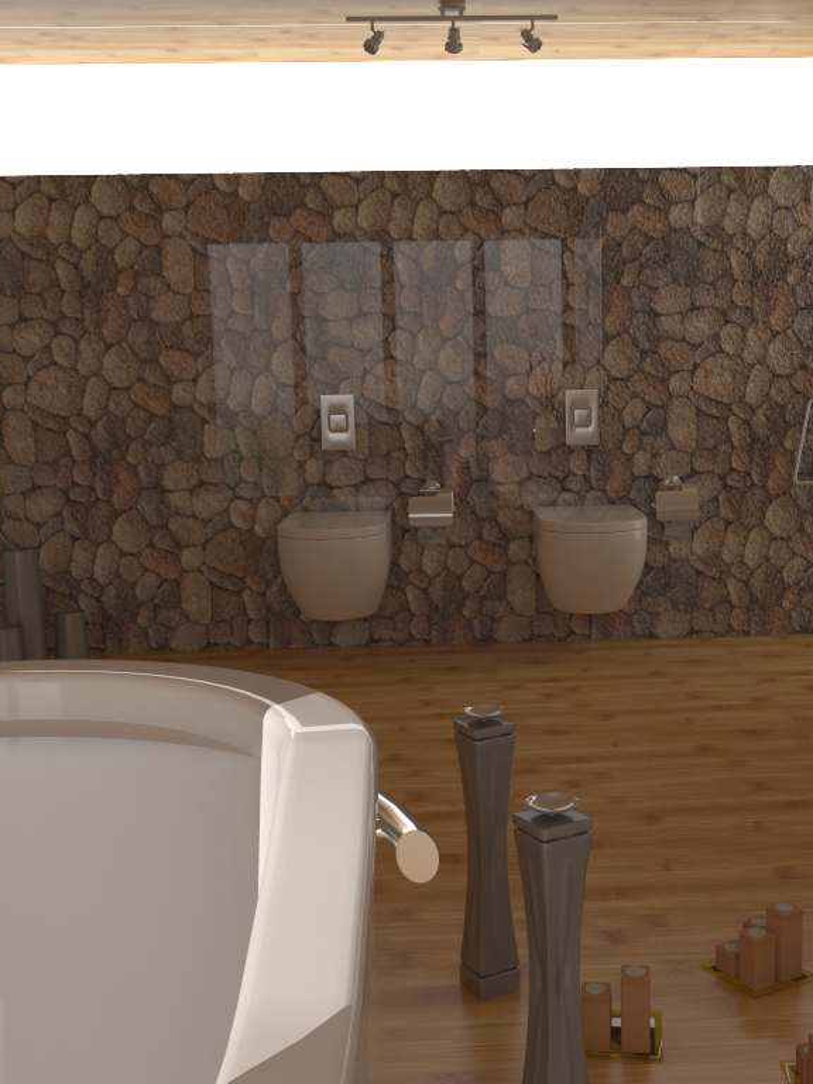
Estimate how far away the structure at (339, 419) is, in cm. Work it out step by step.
Edge pixels: (336, 394), (338, 450)
Actual size ≈ 20.1 cm
Size in the image = √((338 − 336)² + (450 − 394)²) = 56 px
Focal length ≈ 1250 px
Depth = focal length × actual size ÷ size in the image = 1250 × 20.1 ÷ 56 = 448.7 cm
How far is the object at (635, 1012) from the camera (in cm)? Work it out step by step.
Edge pixels: (623, 965), (623, 1057)
Actual size ≈ 14.3 cm
Size in the image = 1057 − 965 = 92 px
Depth = focal length × actual size ÷ size in the image = 1250 × 14.3 ÷ 92 = 194.3 cm
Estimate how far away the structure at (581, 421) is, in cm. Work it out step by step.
Edge pixels: (581, 389), (582, 445)
Actual size ≈ 20.2 cm
Size in the image = √((582 − 581)² + (445 − 389)²) = 56 px
Depth = focal length × actual size ÷ size in the image = 1250 × 20.2 ÷ 56 = 450.9 cm
